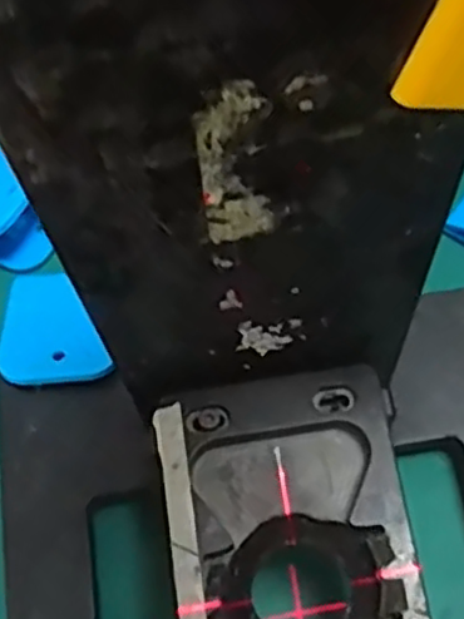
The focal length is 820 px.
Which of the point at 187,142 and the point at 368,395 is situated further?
the point at 368,395

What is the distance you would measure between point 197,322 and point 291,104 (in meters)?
0.090

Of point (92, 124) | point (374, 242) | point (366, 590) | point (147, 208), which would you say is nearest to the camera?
point (92, 124)

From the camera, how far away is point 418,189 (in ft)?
0.589

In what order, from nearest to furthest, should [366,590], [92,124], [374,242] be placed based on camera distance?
[92,124] → [374,242] → [366,590]

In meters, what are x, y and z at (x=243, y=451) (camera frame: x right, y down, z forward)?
(0.004, 0.045, 0.258)

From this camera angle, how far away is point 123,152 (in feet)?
0.508

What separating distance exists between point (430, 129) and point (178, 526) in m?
0.138

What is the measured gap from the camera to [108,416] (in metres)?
0.303

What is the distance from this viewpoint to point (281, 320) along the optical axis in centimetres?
23.3

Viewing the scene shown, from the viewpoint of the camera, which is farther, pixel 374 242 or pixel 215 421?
pixel 215 421

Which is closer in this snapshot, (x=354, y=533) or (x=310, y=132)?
(x=310, y=132)

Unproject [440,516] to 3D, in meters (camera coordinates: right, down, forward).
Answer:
(0.078, 0.078, 0.300)

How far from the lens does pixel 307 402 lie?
0.257 metres

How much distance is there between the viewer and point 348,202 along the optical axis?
0.592 feet

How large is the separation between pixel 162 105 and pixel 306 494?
5.79 inches

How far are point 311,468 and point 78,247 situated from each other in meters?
0.111

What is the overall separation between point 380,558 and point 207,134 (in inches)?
5.50

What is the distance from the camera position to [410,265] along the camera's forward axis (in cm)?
21.1

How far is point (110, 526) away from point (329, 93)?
0.197m

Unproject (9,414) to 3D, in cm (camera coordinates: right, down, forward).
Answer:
(-8.2, 3.9, 31.1)

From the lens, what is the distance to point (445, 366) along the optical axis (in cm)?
31.1

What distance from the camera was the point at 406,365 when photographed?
31.3 centimetres
